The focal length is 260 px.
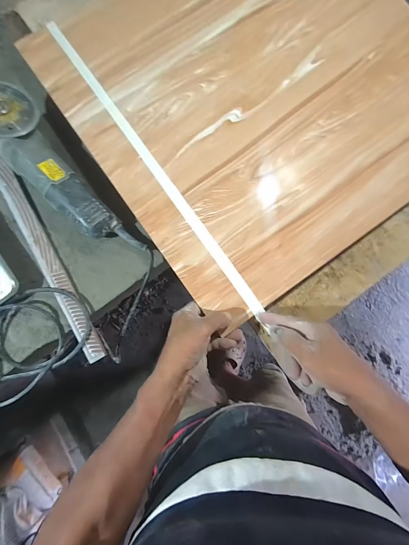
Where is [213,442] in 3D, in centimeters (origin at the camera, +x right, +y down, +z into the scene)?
(1.1, 20.3, 31.1)

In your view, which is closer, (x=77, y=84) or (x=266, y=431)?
(x=266, y=431)

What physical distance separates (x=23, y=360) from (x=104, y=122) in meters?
0.42

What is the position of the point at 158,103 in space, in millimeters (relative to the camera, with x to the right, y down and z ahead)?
(-77, -279, 429)

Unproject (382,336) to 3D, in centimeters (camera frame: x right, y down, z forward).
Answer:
(91.7, 32.9, 133.6)

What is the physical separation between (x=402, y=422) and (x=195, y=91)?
527 millimetres

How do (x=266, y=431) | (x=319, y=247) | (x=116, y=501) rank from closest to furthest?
(x=116, y=501), (x=266, y=431), (x=319, y=247)

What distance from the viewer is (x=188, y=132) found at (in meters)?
0.42

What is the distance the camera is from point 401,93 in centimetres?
43.0

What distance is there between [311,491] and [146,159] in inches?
18.30

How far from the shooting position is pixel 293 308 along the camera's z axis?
1.385ft

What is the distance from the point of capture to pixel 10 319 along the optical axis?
439 mm

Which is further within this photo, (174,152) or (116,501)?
(174,152)

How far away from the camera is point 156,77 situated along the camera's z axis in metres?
0.44

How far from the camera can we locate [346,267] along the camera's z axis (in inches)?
16.86

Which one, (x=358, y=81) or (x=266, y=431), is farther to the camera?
(x=358, y=81)

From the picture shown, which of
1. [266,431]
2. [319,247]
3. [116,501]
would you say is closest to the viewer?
[116,501]

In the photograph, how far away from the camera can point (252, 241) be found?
1.320 ft

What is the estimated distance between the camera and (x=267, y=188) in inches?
16.23

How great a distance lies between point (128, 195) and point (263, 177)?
215 millimetres

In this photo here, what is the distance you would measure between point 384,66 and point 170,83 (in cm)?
36.2

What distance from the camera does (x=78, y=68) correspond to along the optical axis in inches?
16.99

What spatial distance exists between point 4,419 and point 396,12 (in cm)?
141.5
